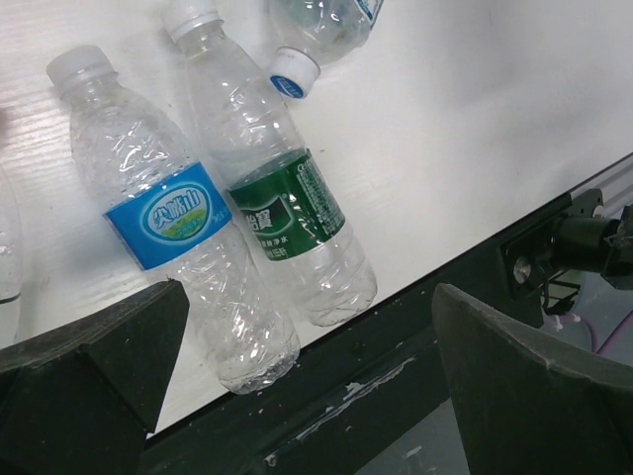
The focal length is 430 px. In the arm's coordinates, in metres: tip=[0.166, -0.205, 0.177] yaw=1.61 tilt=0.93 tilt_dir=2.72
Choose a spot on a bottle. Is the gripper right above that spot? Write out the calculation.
Bottle: at (267, 168)
Going straight down, the gripper lands at: (214, 256)
Error right in the picture ≈ 0.036 m
Error up in the picture ≈ 0.053 m
Picture right, in the arm's axes = (cos(yaw), sin(yaw)) = (cos(1.61), sin(1.61)) = (-0.039, 0.999)
Picture up, in the arm's axes = (-sin(yaw), cos(yaw)) = (-0.999, -0.039)
Move = error right × picture right + error up × picture up = 0.036 × (-0.039, 0.999) + 0.053 × (-0.999, -0.039) = (-0.054, 0.034) m
New position = tip + move = (0.166, -0.205) + (-0.054, 0.034) = (0.112, -0.171) m
Length of the move = √((-0.054)² + 0.034²) = 0.064 m
Lined up (within 0.02 m)? 0.064 ≥ 0.02, so no
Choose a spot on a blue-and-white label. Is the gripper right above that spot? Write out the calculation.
Blue-and-white label: at (177, 215)
Going straight down, the gripper lands at: (214, 256)
Error right in the picture ≈ -0.021 m
Error up in the picture ≈ 0.024 m
Picture right, in the arm's axes = (cos(yaw), sin(yaw)) = (cos(1.61), sin(1.61)) = (-0.039, 0.999)
Picture up, in the arm's axes = (-sin(yaw), cos(yaw)) = (-0.999, -0.039)
Move = error right × picture right + error up × picture up = -0.021 × (-0.039, 0.999) + 0.024 × (-0.999, -0.039) = (-0.023, -0.022) m
New position = tip + move = (0.166, -0.205) + (-0.023, -0.022) = (0.143, -0.227) m
Length of the move = √((-0.023)² + (-0.022)²) = 0.032 m
Lined up (within 0.02 m)? 0.032 ≥ 0.02, so no
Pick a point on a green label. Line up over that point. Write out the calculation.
Green label: at (285, 200)
Going straight down, the gripper lands at: (214, 256)
Error right in the picture ≈ 0.045 m
Error up in the picture ≈ 0.032 m
Picture right, in the arm's axes = (cos(yaw), sin(yaw)) = (cos(1.61), sin(1.61)) = (-0.039, 0.999)
Picture up, in the arm's axes = (-sin(yaw), cos(yaw)) = (-0.999, -0.039)
Move = error right × picture right + error up × picture up = 0.045 × (-0.039, 0.999) + 0.032 × (-0.999, -0.039) = (-0.034, 0.044) m
New position = tip + move = (0.166, -0.205) + (-0.034, 0.044) = (0.132, -0.161) m
Length of the move = √((-0.034)² + 0.044²) = 0.056 m
Lined up to begin with (within 0.02 m)? 0.056 ≥ 0.02, so no
